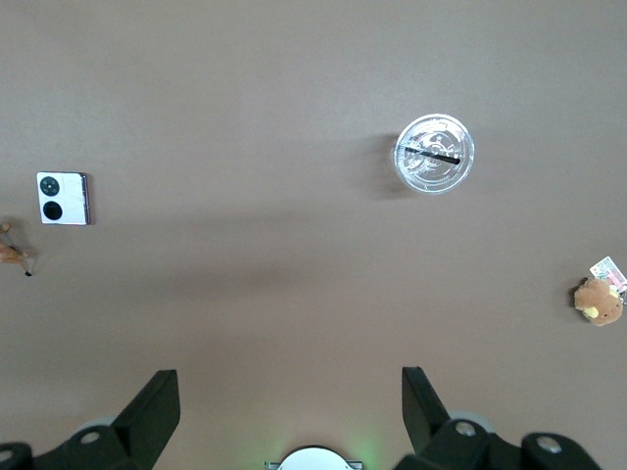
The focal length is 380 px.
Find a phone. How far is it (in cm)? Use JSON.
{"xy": [63, 199], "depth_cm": 61.0}
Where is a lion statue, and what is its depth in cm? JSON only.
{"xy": [12, 253], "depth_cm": 63.0}
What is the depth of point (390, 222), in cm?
62.7
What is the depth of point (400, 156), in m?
0.477
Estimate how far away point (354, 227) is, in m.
0.630
